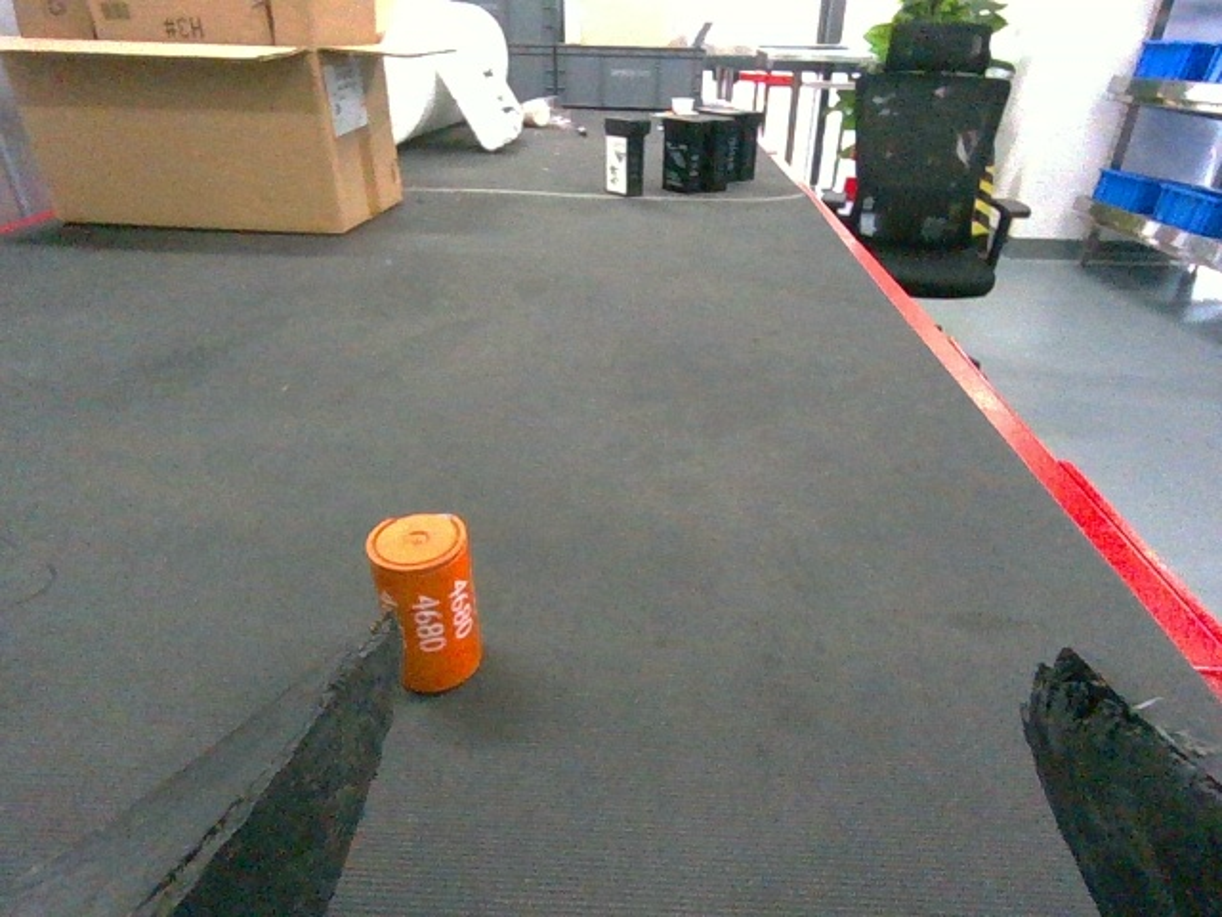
If a zoomed-in crop is centered on the orange cap at 424,604 and I want it on the red strip at 1127,562 instead, which way do I slide the crop, left or right?
right
In 'from the camera, the red strip at 1127,562 is on the ___ of the orange cap at 424,604', which option is correct, left or right?
right
